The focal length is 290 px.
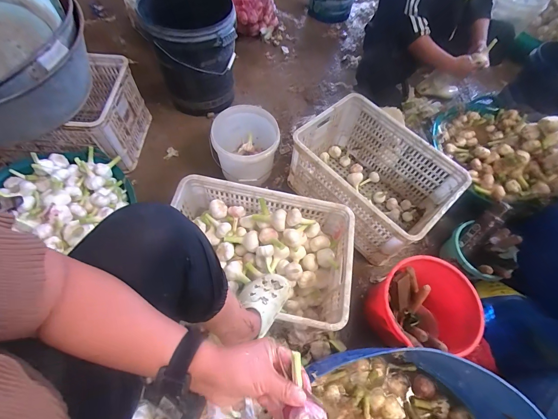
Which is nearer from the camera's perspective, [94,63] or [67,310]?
[67,310]

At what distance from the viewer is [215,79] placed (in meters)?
1.231

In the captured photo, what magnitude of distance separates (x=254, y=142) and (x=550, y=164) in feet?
3.684

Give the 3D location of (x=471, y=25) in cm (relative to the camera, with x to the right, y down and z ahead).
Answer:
(76.8, -73.3, 115.4)

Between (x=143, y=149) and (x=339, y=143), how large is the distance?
90.9cm

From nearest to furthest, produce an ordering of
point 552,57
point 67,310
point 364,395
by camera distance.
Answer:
1. point 67,310
2. point 364,395
3. point 552,57

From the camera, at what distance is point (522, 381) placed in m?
0.816

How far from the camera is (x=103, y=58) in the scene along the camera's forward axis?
1.152 metres

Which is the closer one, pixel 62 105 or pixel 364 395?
pixel 364 395

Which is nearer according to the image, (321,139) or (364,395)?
(364,395)

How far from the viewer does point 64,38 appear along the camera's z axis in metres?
0.807

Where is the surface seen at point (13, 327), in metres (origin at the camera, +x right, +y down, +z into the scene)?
(-0.259, 0.114, 0.279)

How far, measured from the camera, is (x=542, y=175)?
1.089 metres

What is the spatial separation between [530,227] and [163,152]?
146.7 cm

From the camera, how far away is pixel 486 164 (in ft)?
3.651

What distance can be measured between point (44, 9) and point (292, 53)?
119.6cm

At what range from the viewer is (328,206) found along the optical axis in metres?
0.879

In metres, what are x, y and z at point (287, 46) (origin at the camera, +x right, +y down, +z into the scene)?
(0.049, -0.972, 1.719)

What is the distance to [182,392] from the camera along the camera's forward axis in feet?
1.010

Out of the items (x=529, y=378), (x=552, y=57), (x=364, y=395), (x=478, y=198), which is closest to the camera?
(x=364, y=395)

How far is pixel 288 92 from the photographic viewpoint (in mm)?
1500

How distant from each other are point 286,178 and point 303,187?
0.332 feet
